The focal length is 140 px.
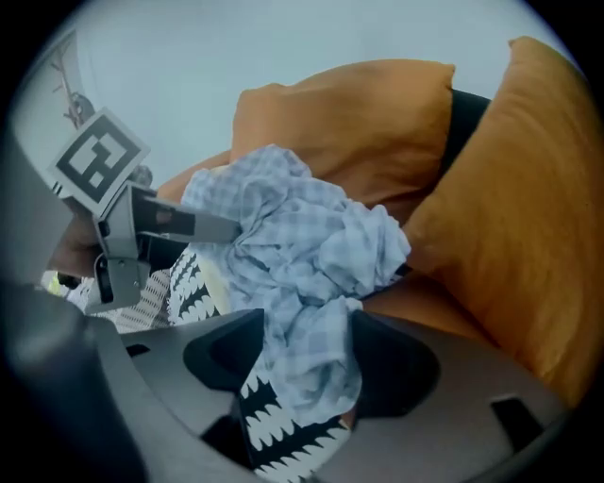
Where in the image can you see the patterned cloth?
(283,424)

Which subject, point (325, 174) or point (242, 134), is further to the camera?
point (242, 134)

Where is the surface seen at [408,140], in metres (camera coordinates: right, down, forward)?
(0.125, -0.126, 0.129)

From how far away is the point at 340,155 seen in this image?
169 mm

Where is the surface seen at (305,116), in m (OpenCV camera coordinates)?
(-0.001, -0.191, 0.173)

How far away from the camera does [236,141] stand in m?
0.282

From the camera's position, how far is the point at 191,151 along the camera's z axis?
2.598 ft

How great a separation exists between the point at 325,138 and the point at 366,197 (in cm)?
10.1

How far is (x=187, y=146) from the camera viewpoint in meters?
0.756

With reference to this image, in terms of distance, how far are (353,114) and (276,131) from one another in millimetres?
134

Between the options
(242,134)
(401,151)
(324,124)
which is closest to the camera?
(401,151)

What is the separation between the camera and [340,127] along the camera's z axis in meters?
0.155

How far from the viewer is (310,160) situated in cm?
19.1

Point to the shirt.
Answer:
[310,283]

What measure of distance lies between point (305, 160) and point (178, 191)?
40.3 cm

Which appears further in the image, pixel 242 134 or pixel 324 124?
pixel 242 134

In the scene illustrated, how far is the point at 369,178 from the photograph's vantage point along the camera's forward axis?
0.548ft

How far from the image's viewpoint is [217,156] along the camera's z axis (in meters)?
0.375

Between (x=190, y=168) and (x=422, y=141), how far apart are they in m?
0.571
